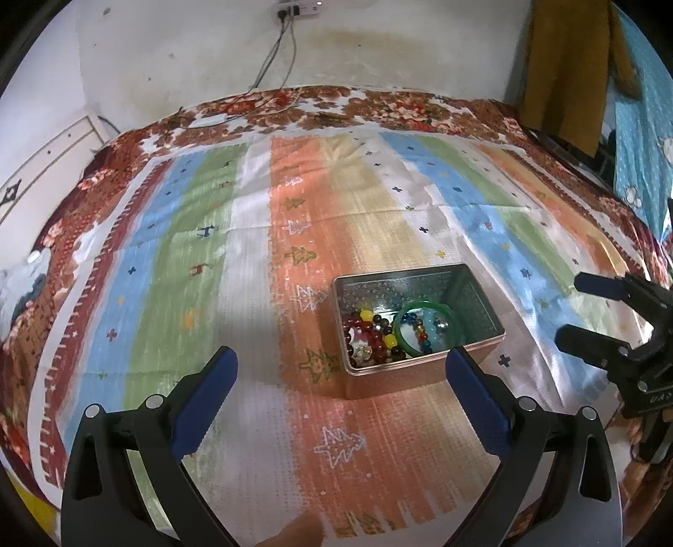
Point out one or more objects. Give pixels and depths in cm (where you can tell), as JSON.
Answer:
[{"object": "green bangle", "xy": [428, 326]}, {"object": "brown floral bedspread", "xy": [378, 110], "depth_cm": 80.4}, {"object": "striped cloth", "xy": [202, 261], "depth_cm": 32.4}, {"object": "tin", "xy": [475, 303], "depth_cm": 22.9}]

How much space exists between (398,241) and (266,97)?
0.872 m

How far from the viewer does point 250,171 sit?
1.646ft

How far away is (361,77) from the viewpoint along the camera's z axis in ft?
2.791

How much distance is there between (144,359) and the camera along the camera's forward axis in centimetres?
21.9

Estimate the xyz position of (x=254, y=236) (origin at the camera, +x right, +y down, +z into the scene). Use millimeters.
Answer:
(-127, -61, 364)

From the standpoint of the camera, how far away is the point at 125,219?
15.59 inches

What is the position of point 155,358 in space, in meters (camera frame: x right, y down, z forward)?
(-0.206, 0.089, 0.222)

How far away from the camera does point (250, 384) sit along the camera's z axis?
0.218 metres

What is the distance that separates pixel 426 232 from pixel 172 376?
391mm

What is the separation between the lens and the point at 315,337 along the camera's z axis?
261mm

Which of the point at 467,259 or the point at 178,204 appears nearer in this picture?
the point at 467,259

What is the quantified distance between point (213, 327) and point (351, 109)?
0.866 meters

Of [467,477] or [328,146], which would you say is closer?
[467,477]

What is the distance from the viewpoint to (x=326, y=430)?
0.195m

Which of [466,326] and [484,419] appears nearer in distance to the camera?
[484,419]

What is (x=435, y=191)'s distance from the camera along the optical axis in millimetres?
462

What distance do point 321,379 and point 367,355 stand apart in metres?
0.052
